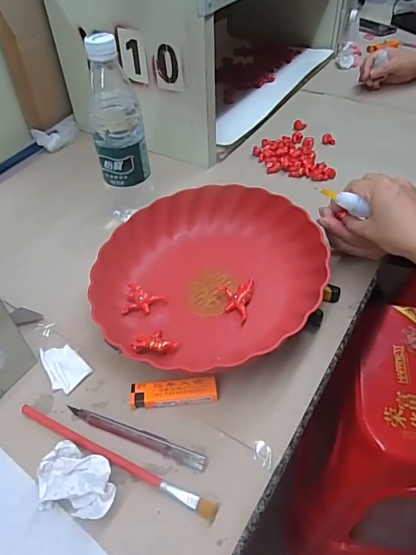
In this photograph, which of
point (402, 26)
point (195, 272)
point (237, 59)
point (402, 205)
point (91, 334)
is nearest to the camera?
point (402, 205)

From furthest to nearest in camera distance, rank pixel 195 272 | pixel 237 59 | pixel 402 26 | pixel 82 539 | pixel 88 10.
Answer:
pixel 402 26, pixel 237 59, pixel 88 10, pixel 195 272, pixel 82 539

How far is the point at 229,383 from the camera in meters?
0.406

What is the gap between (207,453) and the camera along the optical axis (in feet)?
1.160

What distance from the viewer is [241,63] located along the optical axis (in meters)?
0.920

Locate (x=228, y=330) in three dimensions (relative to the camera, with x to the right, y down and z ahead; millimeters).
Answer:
(21, 55, 433)

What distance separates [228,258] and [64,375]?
0.222 metres

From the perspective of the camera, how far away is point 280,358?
42.2 centimetres

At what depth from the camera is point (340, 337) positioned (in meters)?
0.431

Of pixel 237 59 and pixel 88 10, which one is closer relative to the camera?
pixel 88 10

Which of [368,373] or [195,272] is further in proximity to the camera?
[368,373]

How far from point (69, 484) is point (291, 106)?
735mm

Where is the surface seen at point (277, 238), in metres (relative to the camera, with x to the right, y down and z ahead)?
(0.080, -0.045, 0.481)

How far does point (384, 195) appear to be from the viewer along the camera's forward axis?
1.295ft

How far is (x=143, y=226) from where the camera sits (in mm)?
509

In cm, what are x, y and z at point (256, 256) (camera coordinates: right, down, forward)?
(5.7, -2.5, 48.8)

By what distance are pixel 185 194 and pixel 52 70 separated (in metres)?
0.383

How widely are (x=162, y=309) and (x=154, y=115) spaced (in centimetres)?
34.9

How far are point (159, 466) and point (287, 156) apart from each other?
498 mm

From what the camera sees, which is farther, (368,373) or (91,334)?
(368,373)

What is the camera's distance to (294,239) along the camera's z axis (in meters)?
0.462

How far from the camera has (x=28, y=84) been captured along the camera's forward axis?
67.5 cm

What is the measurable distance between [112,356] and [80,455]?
0.337 feet
